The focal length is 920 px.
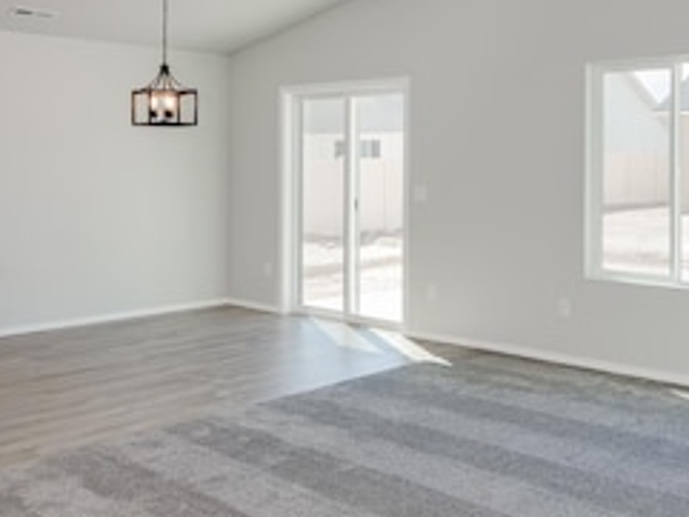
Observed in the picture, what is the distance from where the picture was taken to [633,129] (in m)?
6.15

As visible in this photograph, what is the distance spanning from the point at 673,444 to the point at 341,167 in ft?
14.0

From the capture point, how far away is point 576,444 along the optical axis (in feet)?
15.5

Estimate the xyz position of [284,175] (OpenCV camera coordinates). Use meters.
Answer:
(-0.53, -0.79, 8.52)

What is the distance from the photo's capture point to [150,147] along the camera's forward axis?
28.0 feet

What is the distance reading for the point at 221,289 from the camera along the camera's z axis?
9.29 m

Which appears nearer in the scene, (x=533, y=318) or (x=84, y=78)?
(x=533, y=318)

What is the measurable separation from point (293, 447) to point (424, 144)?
3.21 metres

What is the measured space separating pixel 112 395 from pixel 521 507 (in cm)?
290

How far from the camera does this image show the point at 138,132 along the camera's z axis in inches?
332

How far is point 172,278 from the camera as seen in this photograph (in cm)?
886

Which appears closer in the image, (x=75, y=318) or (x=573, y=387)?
(x=573, y=387)

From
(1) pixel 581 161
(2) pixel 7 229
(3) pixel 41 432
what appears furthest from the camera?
(2) pixel 7 229

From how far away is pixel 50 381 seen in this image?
627 cm

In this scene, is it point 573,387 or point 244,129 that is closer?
point 573,387

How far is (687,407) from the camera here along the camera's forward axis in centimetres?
534

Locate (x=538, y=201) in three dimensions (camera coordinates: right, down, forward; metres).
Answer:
(1.41, -0.42, 6.53)

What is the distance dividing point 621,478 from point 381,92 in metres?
4.29

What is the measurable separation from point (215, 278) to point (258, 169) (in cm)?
120

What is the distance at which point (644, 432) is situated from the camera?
192 inches

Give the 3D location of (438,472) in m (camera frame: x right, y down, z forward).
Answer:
(0.45, 0.97, 4.37)

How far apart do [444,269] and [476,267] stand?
12.2 inches

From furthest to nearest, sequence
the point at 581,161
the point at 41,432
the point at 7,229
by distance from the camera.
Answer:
1. the point at 7,229
2. the point at 581,161
3. the point at 41,432
